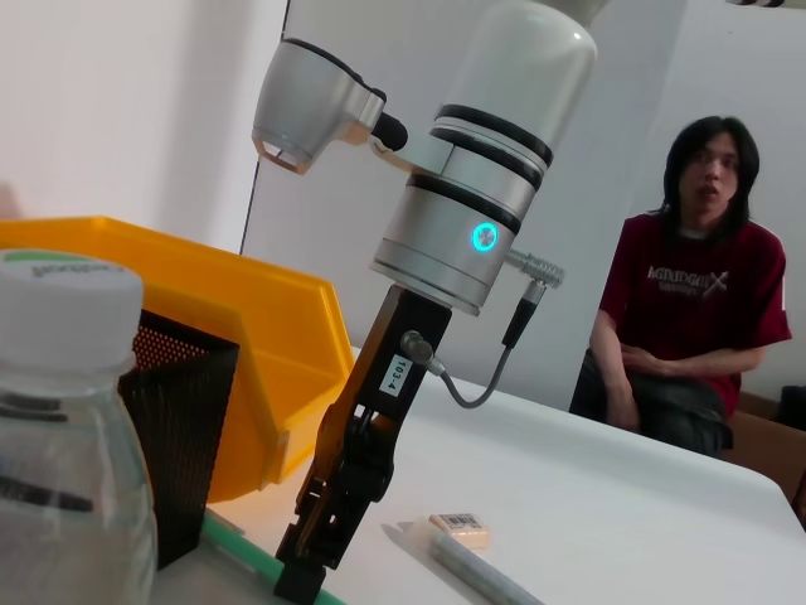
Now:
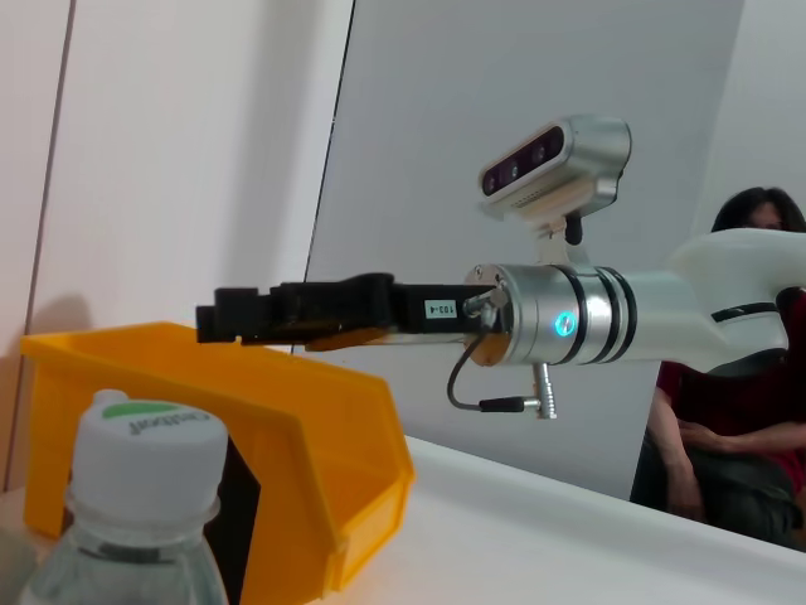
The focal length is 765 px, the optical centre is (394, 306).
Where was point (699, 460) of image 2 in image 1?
[638, 383]
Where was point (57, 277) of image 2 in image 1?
out of view
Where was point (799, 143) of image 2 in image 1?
[758, 73]
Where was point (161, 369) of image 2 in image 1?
hidden
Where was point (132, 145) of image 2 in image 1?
[66, 23]
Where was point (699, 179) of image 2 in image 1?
[657, 94]
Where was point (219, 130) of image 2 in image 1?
[162, 14]
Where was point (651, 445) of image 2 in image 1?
[593, 367]
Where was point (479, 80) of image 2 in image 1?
out of view
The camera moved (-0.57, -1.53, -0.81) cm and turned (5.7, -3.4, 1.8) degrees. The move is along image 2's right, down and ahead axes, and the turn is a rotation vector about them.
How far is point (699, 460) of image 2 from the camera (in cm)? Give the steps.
Same point in image 1: (638, 383)
Lens distortion: small
Corrected for the turn = (638, 383) rotated by (-5.7, 3.4, -1.8) degrees = (697, 455)
Disparity in y = 455 - 460 = -5 px, too small to triangulate
Estimated depth ≈ 196.4 cm
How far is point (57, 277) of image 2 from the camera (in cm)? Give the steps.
Same point in image 1: out of view, so can't triangulate
Estimated depth ≈ 53.6 cm
